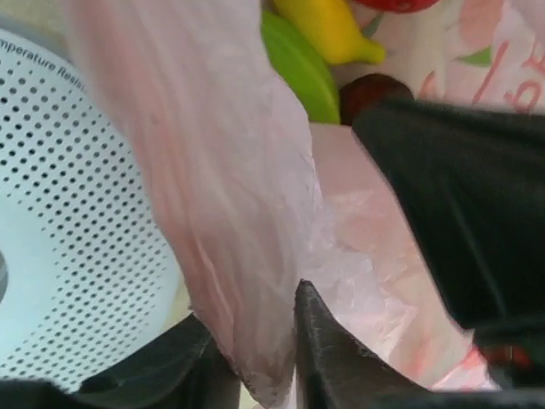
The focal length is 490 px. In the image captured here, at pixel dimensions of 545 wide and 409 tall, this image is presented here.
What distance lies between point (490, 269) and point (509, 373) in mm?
33

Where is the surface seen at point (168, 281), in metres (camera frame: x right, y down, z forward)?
(-0.049, 0.037, 0.236)

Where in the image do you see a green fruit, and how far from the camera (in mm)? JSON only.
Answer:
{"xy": [306, 71], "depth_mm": 242}

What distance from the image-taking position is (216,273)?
12.4 centimetres

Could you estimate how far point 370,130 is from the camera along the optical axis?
158 millimetres

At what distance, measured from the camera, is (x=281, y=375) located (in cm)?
12.2

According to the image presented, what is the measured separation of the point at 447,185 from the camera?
14.3 cm

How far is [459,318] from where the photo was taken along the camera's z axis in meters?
0.153

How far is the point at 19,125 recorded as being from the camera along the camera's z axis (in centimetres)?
18.1

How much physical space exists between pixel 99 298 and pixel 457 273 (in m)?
0.157

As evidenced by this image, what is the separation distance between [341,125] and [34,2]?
0.524 feet

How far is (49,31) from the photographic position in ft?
0.759

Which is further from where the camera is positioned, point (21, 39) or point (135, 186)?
point (135, 186)

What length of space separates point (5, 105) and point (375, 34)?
0.709 ft

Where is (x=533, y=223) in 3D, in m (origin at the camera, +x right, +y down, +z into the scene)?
(0.065, 0.005, 0.119)

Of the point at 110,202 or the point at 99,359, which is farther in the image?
the point at 99,359

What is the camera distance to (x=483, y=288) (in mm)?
143
